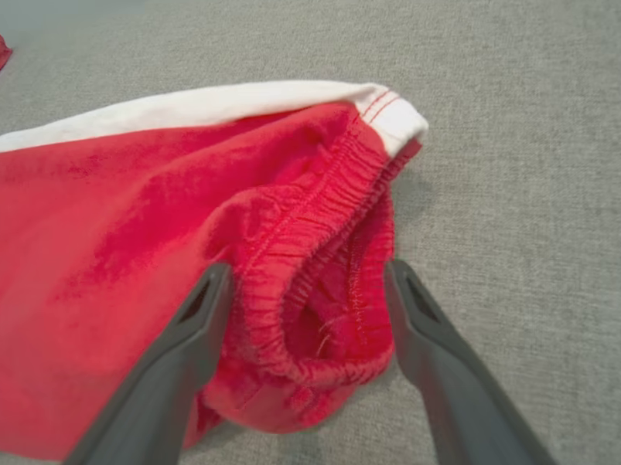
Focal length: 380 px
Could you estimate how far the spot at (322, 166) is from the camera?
13.3 cm

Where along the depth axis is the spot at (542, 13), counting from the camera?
18.6 cm

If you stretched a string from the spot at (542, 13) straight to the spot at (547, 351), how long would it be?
16.2 cm

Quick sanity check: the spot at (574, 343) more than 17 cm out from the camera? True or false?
False

